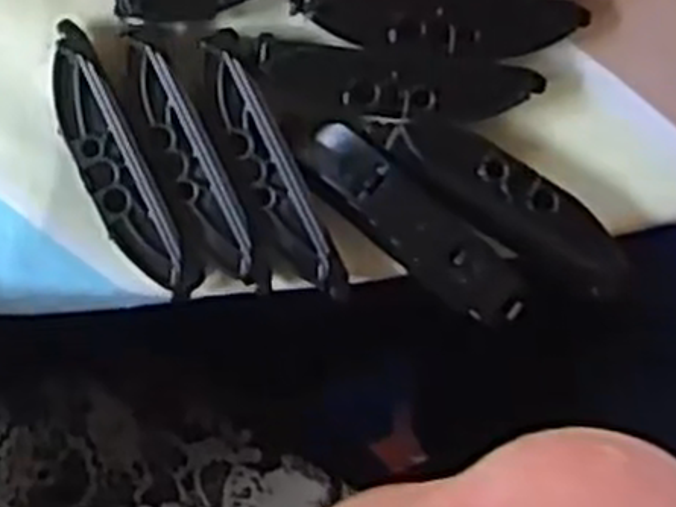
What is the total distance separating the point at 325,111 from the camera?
0.319m

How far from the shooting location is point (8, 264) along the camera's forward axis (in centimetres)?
30.2

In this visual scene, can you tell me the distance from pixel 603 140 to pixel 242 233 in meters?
0.112

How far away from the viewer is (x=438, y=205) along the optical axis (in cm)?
31.3

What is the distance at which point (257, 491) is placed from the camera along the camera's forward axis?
46.1 centimetres

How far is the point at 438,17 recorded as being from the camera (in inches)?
12.24

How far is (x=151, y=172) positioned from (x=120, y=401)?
0.531ft

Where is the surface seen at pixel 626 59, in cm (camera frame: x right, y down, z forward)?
(8.2, -5.8, 34.4)

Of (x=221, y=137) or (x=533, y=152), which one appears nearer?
(x=221, y=137)

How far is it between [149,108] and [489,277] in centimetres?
10.6

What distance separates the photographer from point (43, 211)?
0.302m

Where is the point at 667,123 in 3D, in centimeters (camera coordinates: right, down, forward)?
(9.3, -3.9, 34.5)

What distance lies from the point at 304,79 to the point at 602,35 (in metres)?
0.090

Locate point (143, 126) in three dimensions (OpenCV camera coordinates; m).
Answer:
(-0.053, -0.034, 0.295)

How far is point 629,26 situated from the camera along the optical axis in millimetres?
341

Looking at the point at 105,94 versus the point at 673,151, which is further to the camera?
the point at 673,151

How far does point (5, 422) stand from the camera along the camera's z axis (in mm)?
351

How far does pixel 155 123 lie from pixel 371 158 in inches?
2.33

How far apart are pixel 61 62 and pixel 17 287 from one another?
0.214 feet

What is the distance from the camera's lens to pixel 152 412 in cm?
44.4
